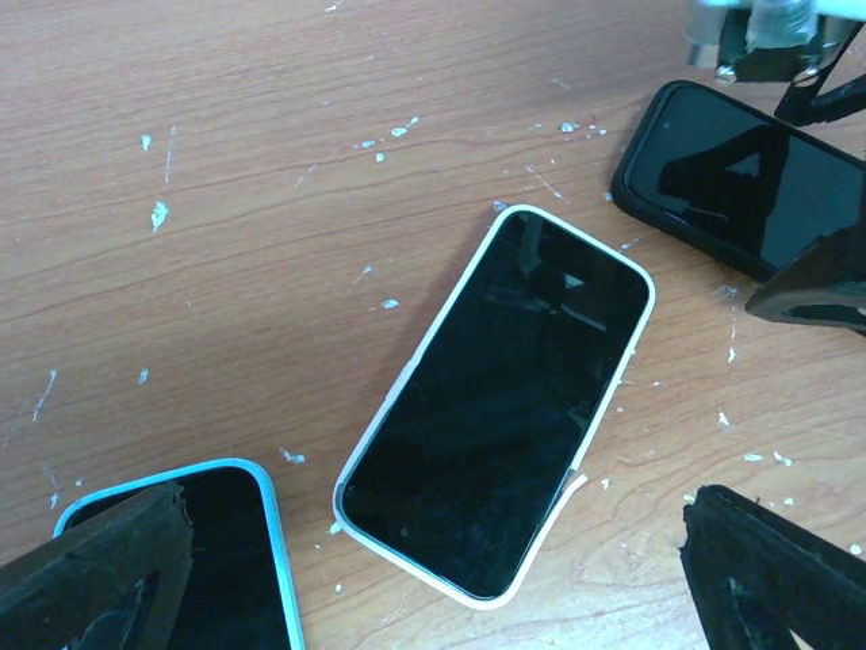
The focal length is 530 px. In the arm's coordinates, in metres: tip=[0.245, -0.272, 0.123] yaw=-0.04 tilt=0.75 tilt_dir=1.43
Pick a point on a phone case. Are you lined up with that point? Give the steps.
Phone case: pixel (573, 481)
Going straight down, the gripper lands at: (409, 508)
Offset right in the picture ≈ 0.065 m
Offset up in the picture ≈ 0.010 m
Picture right, in the arm's axes = (cos(yaw), sin(yaw)) = (cos(-0.04), sin(-0.04)) = (0.999, -0.040)
Picture up, in the arm's axes = (-sin(yaw), cos(yaw)) = (0.040, 0.999)
Move = offset right · picture right + offset up · picture up = 0.065 · (0.999, -0.040) + 0.010 · (0.040, 0.999) = (0.065, 0.007) m
Target = tip + move = (0.245, -0.272) + (0.065, 0.007) = (0.310, -0.265) m
Length of the move = √(0.065² + 0.007²) = 0.065 m
Lined up (within 0.02 m)? 0.065 ≥ 0.02, so no
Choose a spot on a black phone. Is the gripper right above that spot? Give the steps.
Black phone: pixel (713, 172)
Going straight down, the gripper lands at: (409, 508)
Offset right in the picture ≈ 0.137 m
Offset up in the picture ≈ 0.145 m
Picture right, in the arm's axes = (cos(yaw), sin(yaw)) = (cos(-0.04), sin(-0.04)) = (0.999, -0.040)
Picture up, in the arm's axes = (-sin(yaw), cos(yaw)) = (0.040, 0.999)
Move = offset right · picture right + offset up · picture up = 0.137 · (0.999, -0.040) + 0.145 · (0.040, 0.999) = (0.143, 0.139) m
Target = tip + move = (0.245, -0.272) + (0.143, 0.139) = (0.388, -0.133) m
Length of the move = √(0.143² + 0.139²) = 0.199 m
Lined up (within 0.02 m)? 0.199 ≥ 0.02, so no
